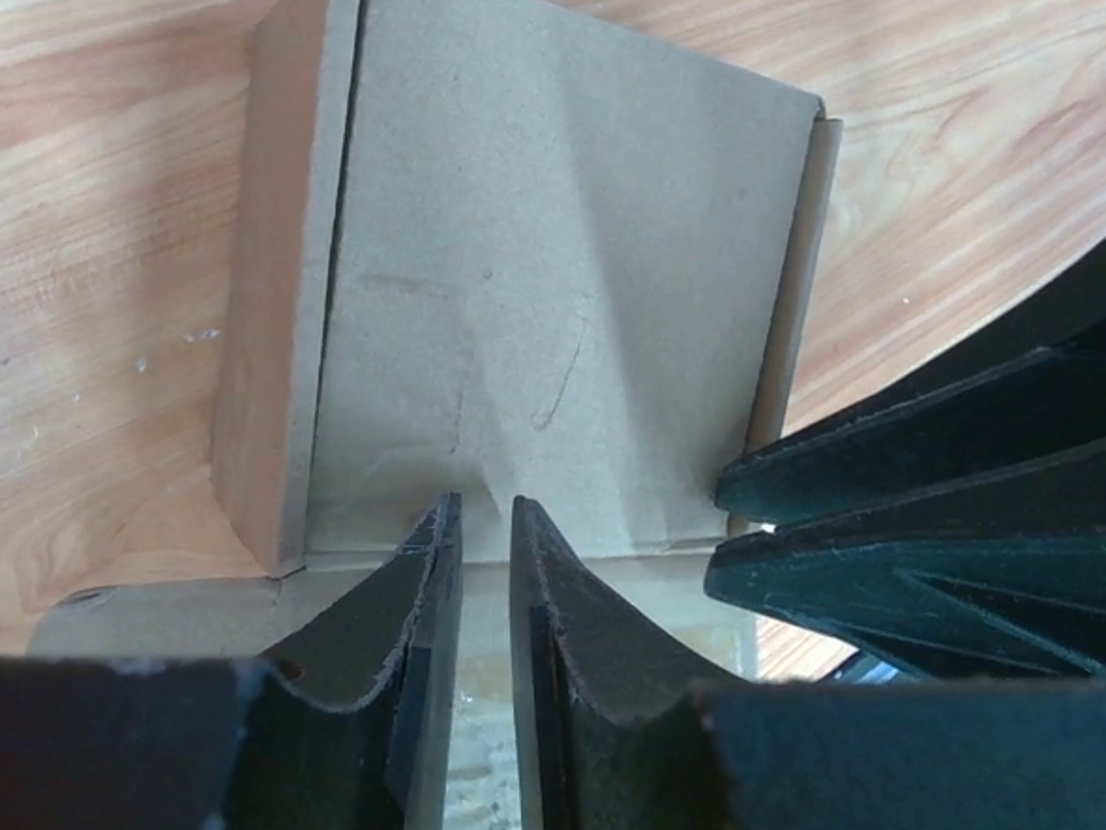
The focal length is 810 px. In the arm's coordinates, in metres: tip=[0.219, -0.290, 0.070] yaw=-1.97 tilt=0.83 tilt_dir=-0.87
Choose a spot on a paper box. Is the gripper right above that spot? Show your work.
Paper box: pixel (533, 199)
Going straight down, the gripper lands at: (371, 447)
Error right in the image: about 0.009 m
Error up in the image: about 0.057 m
Image right, in the arm's axes = (cos(yaw), sin(yaw)) = (cos(-1.97), sin(-1.97)) = (-0.389, -0.921)
Image up, in the arm's axes = (-sin(yaw), cos(yaw)) = (0.921, -0.389)
Move = error right * image right + error up * image up = 0.009 * (-0.389, -0.921) + 0.057 * (0.921, -0.389) = (0.049, -0.030) m
Goal = tip + move = (0.219, -0.290) + (0.049, -0.030) = (0.268, -0.320) m
Distance to move = sqrt(0.049^2 + (-0.030)^2) = 0.057 m
Lined up (within 0.02 m)? 0.057 >= 0.02, so no
